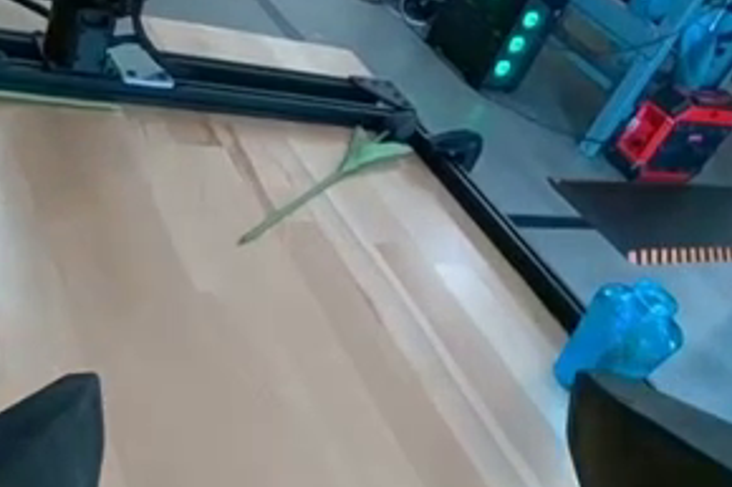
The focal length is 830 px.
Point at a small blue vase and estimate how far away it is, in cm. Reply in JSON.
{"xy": [624, 331], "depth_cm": 61.2}
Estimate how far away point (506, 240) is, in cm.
79.2
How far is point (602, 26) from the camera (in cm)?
346.1
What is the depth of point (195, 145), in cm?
74.7
